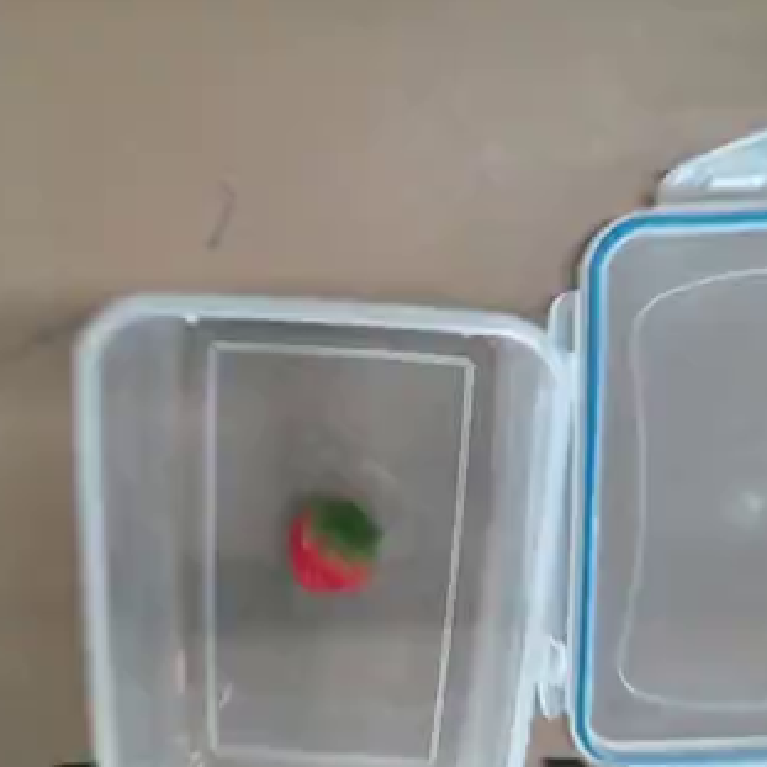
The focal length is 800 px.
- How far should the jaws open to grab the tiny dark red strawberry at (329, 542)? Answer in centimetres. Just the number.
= 3.3
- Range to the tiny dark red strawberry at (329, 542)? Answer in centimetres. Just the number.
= 27.9
